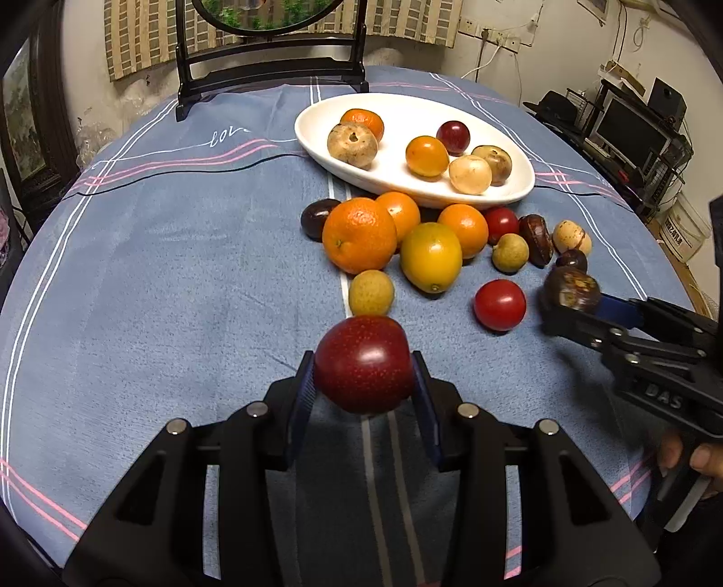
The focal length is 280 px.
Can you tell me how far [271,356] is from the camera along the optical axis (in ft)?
0.444

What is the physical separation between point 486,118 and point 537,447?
1.633ft

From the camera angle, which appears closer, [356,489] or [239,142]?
[356,489]

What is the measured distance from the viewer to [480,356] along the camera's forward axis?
0.145 metres

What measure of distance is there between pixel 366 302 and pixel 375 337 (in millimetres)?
42

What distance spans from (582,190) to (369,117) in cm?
31.0

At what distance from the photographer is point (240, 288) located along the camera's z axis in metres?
0.157

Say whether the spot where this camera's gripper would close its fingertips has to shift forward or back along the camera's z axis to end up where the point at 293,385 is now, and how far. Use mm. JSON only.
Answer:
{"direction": "back", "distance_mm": 39}

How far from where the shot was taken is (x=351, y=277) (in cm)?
17.0

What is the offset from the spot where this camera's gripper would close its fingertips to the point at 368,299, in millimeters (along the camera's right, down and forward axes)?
(4, -28, 11)

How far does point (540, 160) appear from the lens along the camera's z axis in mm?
316

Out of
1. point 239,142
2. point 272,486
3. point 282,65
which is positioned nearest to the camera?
point 272,486

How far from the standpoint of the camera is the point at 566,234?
191mm

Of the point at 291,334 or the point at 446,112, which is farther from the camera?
the point at 446,112

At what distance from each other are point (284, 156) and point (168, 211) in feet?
0.384

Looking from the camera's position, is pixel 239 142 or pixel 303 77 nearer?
pixel 239 142

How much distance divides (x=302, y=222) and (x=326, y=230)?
3.3 centimetres

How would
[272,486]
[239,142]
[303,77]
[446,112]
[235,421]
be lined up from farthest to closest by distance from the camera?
[303,77] > [446,112] > [239,142] > [272,486] > [235,421]

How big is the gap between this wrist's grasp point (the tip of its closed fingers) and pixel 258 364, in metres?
0.053

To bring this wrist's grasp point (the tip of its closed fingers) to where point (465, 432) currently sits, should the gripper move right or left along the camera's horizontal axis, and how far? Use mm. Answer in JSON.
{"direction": "right", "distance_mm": 31}

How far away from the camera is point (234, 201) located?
203mm

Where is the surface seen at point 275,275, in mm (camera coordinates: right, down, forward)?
(-52, -7, 165)

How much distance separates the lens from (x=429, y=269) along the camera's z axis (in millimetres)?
148

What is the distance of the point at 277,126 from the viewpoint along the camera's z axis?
299 millimetres

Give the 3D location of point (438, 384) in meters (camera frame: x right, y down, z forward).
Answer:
(0.028, 0.035, 0.091)

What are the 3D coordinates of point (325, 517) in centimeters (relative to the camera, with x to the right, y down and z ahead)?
(-1.6, 10.1, 8.9)

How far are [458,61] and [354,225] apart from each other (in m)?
1.285
